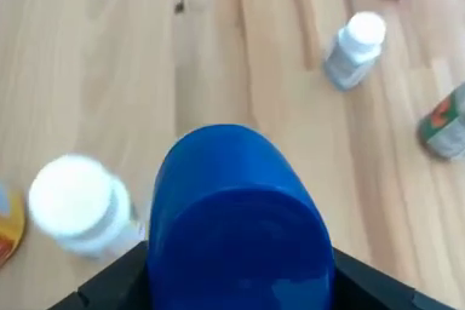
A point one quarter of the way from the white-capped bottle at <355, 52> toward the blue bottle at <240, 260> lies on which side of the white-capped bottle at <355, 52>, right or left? left
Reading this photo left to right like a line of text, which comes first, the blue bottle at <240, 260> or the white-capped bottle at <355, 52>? the blue bottle
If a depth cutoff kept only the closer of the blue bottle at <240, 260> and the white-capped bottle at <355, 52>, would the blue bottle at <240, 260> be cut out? no
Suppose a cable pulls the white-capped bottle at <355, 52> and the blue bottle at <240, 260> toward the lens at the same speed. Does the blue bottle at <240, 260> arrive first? yes
